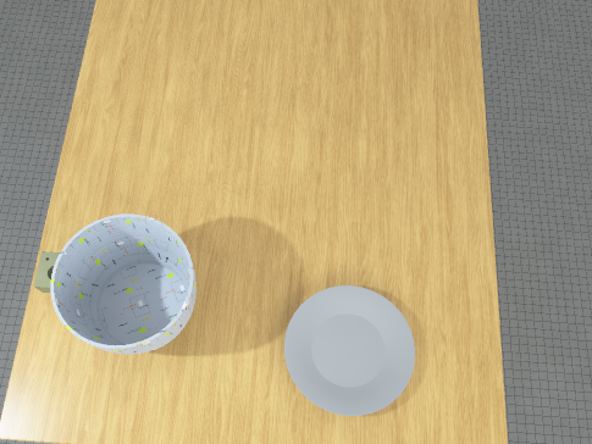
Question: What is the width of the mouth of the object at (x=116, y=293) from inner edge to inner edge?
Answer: 202 mm

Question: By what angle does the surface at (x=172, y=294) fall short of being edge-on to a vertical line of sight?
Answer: 90 degrees

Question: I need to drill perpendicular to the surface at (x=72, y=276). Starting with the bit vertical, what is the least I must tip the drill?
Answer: 84 degrees

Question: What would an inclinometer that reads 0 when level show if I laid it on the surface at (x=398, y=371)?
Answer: 20 degrees

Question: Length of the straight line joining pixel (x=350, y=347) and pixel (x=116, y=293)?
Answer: 422 mm

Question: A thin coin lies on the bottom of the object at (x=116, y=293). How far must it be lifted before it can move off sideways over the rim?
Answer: 148 mm

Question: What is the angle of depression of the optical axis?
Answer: 66 degrees

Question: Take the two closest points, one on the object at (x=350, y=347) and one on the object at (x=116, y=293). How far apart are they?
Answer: 163 mm

